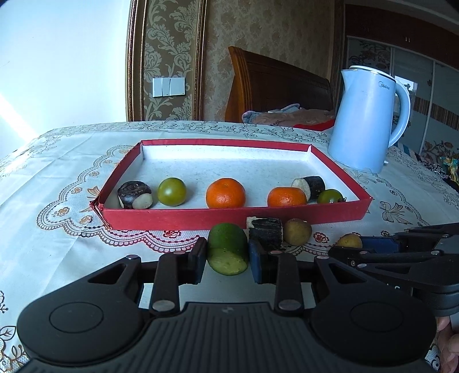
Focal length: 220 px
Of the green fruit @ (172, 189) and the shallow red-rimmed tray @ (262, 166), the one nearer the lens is the green fruit.
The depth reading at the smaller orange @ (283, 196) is 225 mm.
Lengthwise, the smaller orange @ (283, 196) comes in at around 43 mm.
